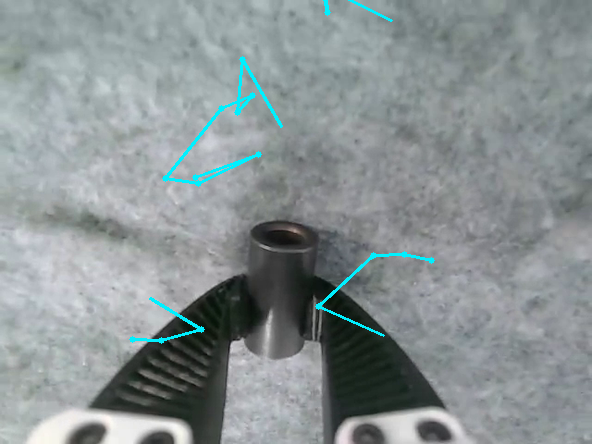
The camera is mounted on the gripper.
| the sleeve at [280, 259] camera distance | 4.0 inches |
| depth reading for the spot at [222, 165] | 4.3 inches |
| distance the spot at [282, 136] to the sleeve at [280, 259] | 1.2 inches |
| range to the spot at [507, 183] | 4.3 inches |
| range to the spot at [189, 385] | 3.3 inches |
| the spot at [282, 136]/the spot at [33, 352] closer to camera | The spot at [282, 136] |
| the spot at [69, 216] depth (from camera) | 4.6 inches |
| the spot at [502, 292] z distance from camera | 4.9 inches |
